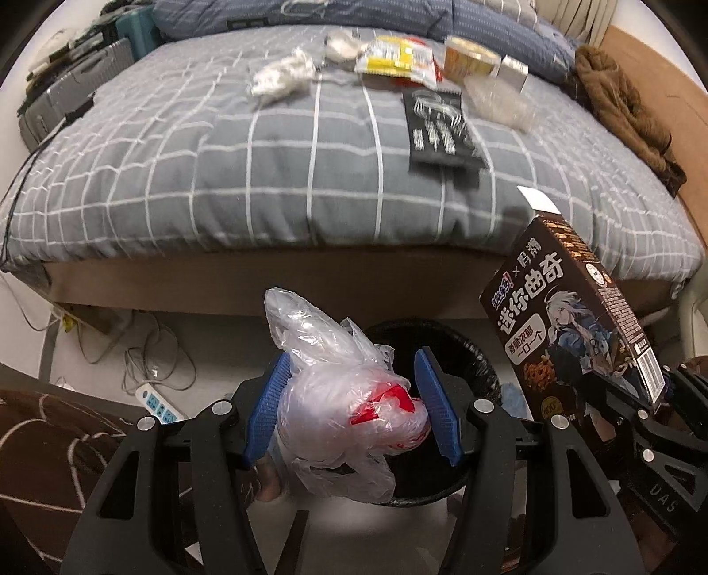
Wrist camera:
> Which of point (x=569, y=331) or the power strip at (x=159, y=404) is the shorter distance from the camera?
point (x=569, y=331)
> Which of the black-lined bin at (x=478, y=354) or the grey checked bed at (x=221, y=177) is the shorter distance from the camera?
the grey checked bed
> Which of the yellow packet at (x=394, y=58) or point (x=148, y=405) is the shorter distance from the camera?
the yellow packet at (x=394, y=58)
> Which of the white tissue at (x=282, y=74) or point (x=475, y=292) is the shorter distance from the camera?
the white tissue at (x=282, y=74)
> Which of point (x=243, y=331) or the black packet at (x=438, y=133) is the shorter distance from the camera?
the black packet at (x=438, y=133)
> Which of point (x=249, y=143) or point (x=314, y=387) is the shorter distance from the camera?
point (x=314, y=387)
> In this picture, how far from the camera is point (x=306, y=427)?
3.3 in
